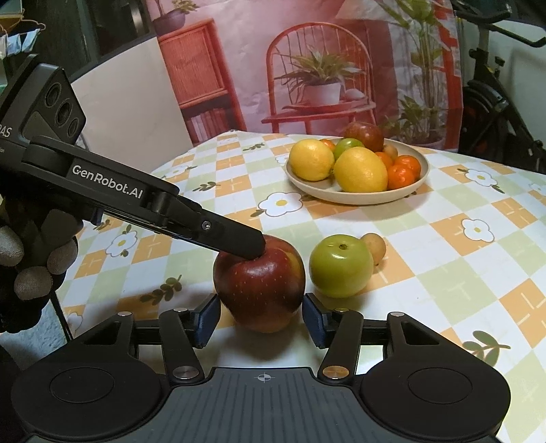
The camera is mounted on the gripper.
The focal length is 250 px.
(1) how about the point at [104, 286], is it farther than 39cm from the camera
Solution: No
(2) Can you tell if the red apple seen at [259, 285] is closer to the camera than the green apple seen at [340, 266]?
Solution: Yes
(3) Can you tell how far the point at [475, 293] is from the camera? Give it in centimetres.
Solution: 14.4
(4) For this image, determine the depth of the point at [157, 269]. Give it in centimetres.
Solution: 26.2
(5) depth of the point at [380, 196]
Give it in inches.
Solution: 9.3
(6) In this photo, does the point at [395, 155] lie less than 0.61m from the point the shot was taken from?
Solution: Yes
